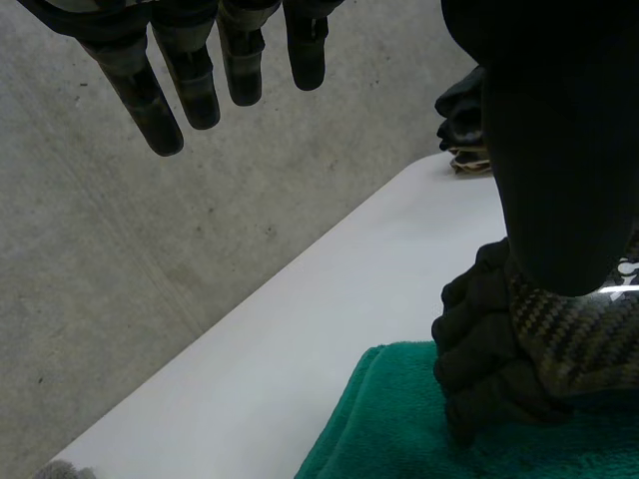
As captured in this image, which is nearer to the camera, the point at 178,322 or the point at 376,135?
the point at 178,322

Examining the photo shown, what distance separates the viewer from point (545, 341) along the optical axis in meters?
0.14

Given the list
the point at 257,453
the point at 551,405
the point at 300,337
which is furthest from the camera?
the point at 300,337

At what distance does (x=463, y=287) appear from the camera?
8.11 inches

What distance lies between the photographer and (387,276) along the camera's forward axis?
1.663 feet

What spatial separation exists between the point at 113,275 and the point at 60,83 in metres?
0.29

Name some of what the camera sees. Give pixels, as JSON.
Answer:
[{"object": "towel", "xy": [399, 434]}]

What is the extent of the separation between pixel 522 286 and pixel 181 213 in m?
0.59

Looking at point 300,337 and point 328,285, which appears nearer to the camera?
point 300,337

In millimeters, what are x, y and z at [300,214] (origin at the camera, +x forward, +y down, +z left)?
(791, -58, 41)

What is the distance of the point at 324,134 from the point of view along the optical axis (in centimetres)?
82.7

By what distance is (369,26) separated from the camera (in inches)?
35.52

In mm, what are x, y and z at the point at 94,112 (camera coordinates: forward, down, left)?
(588, -198, 342)

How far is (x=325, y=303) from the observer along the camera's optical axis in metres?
0.53

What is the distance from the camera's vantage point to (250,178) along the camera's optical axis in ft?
2.40

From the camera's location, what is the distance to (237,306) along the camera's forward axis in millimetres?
706

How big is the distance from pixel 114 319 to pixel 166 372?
0.375 ft

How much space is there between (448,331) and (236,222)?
56.6 centimetres
